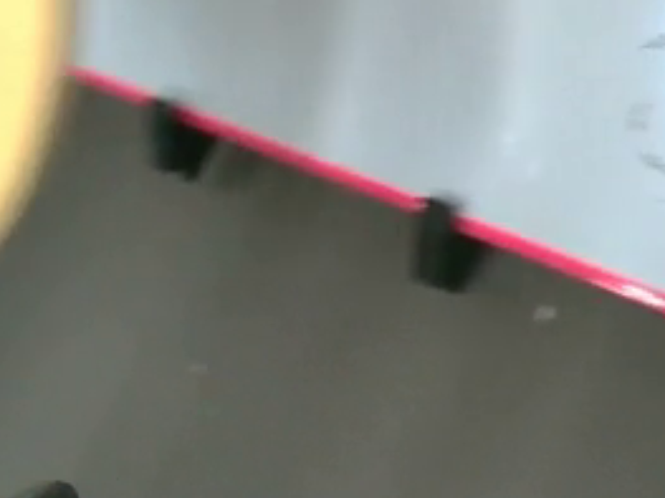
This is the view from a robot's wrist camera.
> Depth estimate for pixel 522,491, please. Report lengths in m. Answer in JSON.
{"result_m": 0.33}
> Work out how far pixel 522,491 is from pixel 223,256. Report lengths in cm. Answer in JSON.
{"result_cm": 17}
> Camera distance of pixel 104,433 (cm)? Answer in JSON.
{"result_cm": 44}
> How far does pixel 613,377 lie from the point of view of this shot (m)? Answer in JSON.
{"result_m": 0.32}
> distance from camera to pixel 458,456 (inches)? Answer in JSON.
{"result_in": 14}
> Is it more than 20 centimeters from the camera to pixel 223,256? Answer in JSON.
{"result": true}
